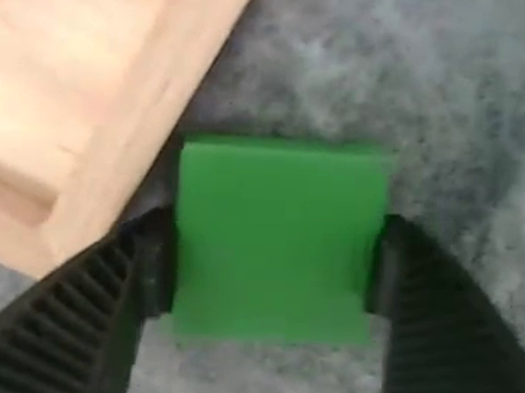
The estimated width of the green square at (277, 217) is 1.4 in.
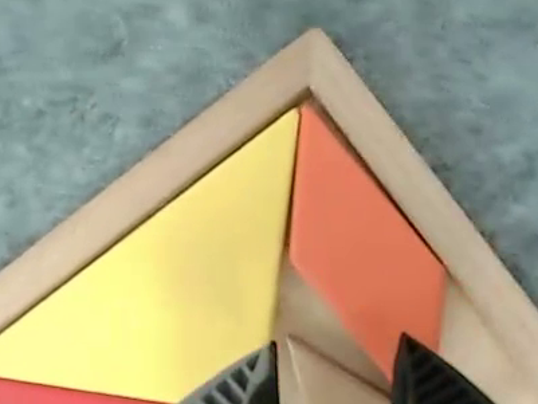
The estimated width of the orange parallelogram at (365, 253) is 1.0 in.
